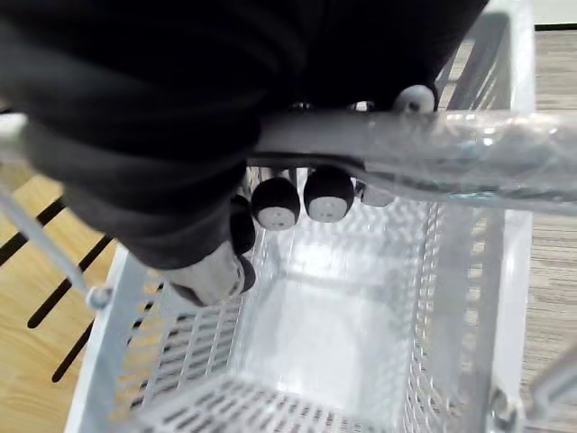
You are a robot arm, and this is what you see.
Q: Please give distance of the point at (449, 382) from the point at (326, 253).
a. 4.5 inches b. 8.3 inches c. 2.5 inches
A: b. 8.3 inches
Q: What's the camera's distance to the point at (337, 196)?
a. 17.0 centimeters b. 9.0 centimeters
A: b. 9.0 centimeters
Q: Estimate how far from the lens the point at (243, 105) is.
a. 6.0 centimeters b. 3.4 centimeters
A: a. 6.0 centimeters
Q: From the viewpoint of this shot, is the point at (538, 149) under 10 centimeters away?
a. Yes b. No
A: a. Yes
